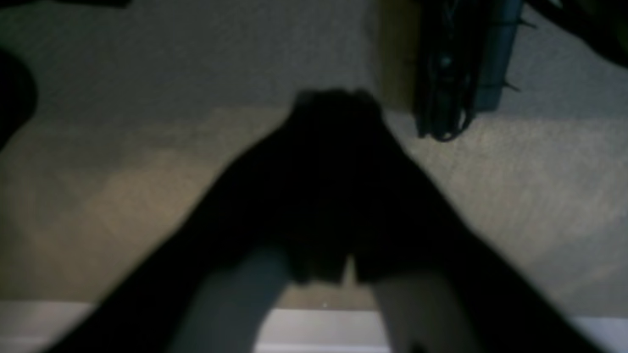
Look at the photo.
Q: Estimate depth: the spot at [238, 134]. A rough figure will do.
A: 78 centimetres
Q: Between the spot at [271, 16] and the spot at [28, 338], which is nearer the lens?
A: the spot at [271, 16]
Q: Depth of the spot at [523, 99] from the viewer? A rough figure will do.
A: 73 centimetres
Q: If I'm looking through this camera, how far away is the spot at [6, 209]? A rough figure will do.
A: 94 centimetres
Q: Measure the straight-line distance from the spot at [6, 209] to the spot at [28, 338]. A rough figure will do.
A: 37 centimetres
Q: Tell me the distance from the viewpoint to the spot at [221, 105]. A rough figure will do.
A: 74 centimetres
